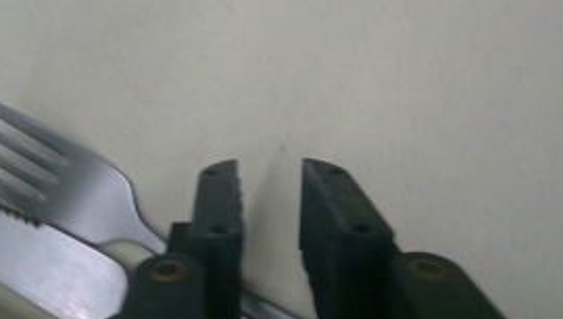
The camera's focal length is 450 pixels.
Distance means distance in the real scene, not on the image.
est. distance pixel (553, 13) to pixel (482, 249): 7.2 cm
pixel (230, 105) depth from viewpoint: 13.4 cm
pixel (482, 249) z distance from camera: 13.2 cm
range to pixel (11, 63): 13.3 cm
